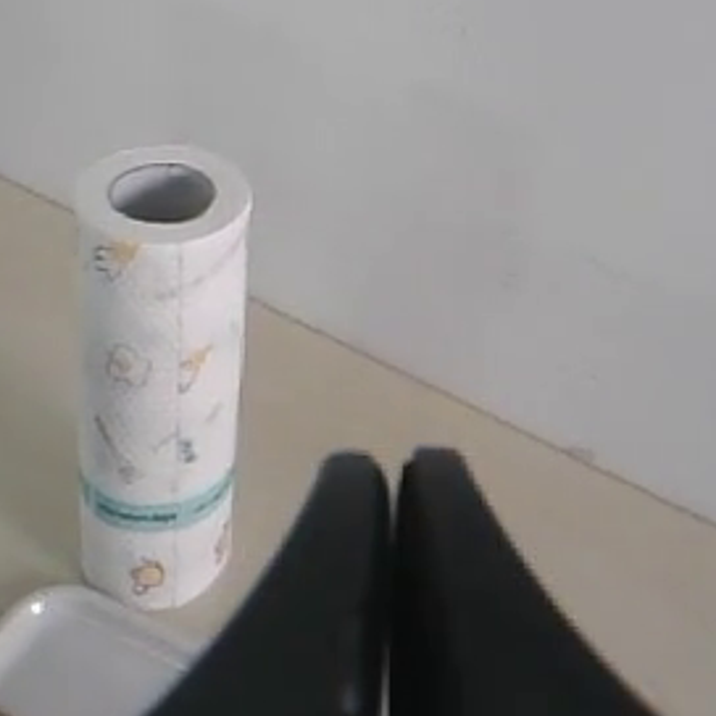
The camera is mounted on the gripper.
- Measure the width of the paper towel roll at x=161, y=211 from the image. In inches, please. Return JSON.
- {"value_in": 2.9}
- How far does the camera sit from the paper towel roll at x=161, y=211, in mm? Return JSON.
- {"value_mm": 633}
